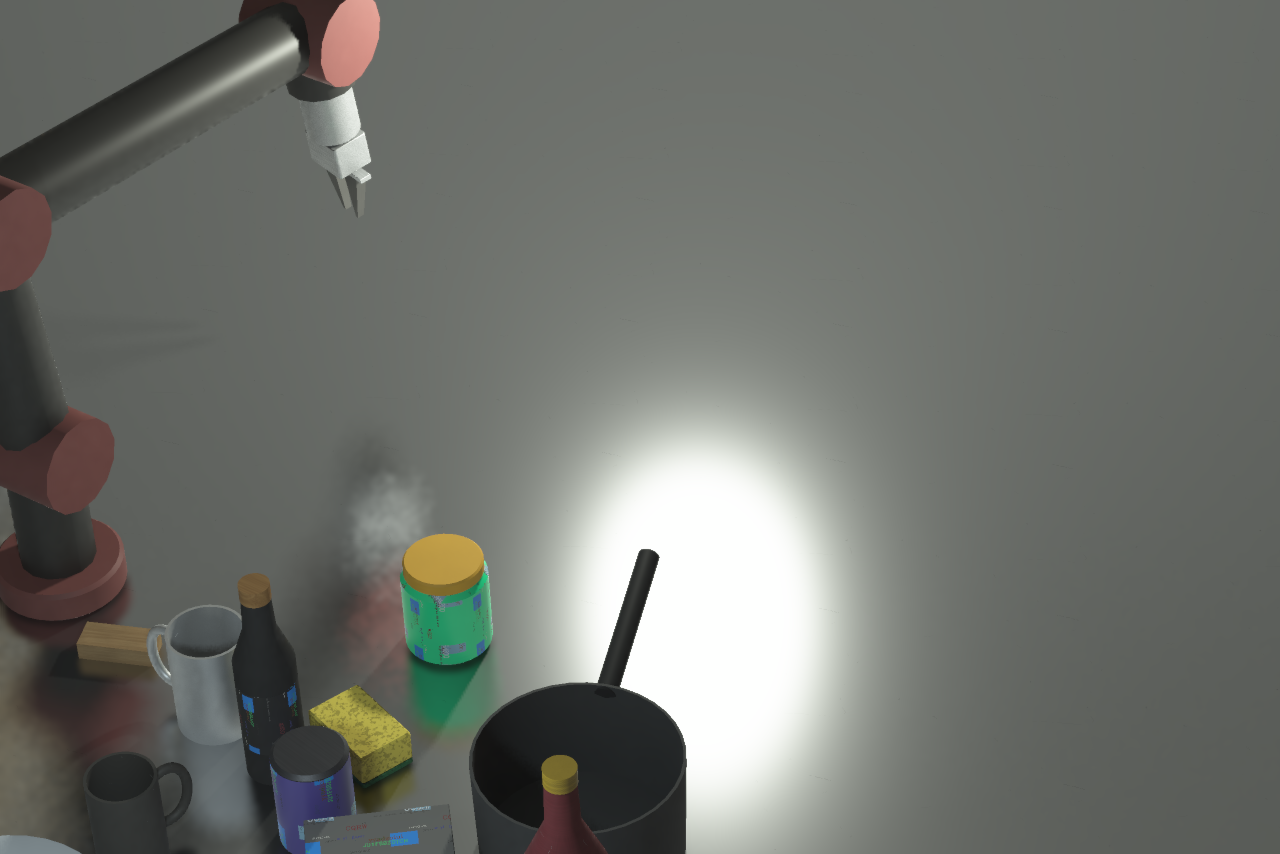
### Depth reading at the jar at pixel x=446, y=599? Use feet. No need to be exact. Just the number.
11

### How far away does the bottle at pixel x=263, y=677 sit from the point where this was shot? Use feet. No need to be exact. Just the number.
10

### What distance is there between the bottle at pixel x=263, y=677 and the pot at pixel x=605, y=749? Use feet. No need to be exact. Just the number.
1

